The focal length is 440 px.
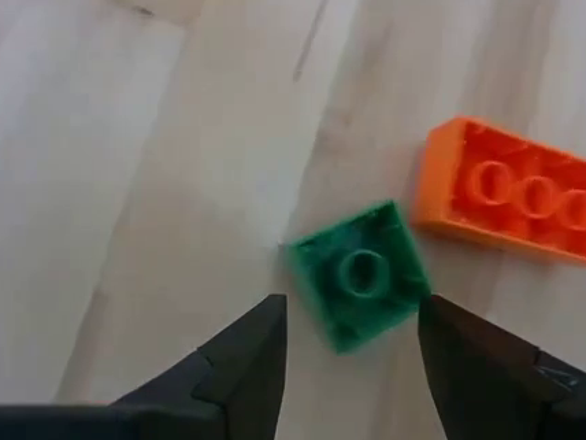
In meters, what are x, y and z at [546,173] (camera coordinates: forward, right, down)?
(0.135, 0.080, -0.015)

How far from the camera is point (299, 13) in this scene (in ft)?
0.461

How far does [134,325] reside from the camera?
0.410ft

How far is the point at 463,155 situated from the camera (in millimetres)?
130

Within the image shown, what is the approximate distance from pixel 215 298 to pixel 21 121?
0.070 m

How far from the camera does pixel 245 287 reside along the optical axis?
0.434 ft

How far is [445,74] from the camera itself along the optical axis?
15.1 cm

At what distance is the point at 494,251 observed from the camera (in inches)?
5.96

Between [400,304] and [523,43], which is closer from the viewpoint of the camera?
[400,304]

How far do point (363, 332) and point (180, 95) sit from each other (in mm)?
85

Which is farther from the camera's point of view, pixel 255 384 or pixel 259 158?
pixel 259 158

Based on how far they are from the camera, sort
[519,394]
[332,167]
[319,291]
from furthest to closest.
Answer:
[332,167]
[319,291]
[519,394]

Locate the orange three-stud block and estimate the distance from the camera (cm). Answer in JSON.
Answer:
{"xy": [523, 193], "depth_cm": 13.2}

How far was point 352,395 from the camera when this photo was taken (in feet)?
0.452

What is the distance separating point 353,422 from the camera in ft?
0.451

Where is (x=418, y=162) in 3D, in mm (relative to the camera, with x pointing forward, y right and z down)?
(147, 42, -19)

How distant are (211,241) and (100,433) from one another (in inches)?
3.80

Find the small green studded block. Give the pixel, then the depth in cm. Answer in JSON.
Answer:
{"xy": [360, 273], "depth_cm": 12.0}

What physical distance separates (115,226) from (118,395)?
0.047m
